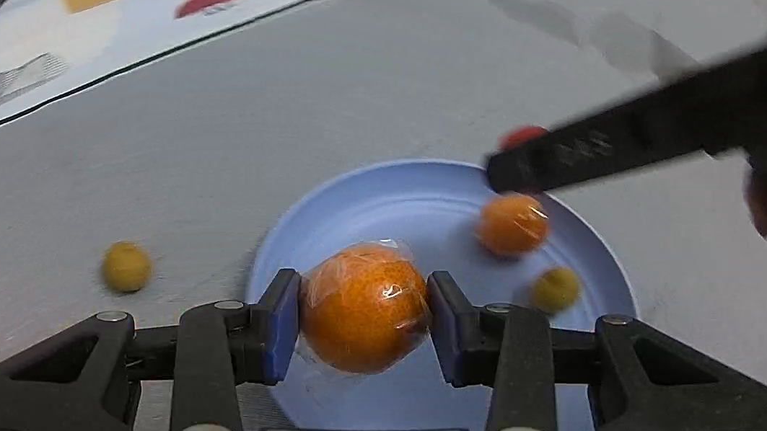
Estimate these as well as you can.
> Would it be incorrect to say the yellowish fruit @ column 127, row 268 sits farther from the lens than the orange @ column 364, row 307?
A: yes
B: no
B
> Scanning this image left to right, as in English, would you reach the yellowish fruit @ column 127, row 268 before or after the centre?
A: before
B: after
A
> Would pulling the orange @ column 364, row 307 toward the yellowish fruit @ column 127, row 268 mean dragging it to the left in the image?
A: no
B: yes
B
> First claim: the yellowish fruit @ column 127, row 268 is closer to the camera than the orange @ column 364, row 307. Second claim: the orange @ column 364, row 307 is closer to the camera than the yellowish fruit @ column 127, row 268. Which should be accepted, the second claim or the first claim?
A: the second claim
B: the first claim
A
